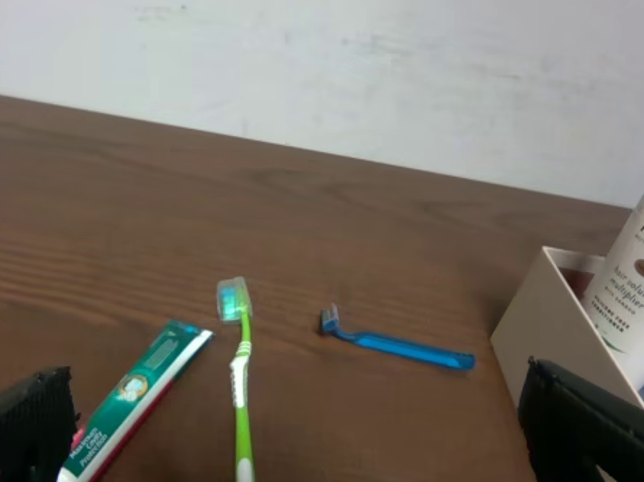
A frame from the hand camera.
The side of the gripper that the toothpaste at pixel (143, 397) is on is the left.
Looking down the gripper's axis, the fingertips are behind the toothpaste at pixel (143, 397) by 116 mm.
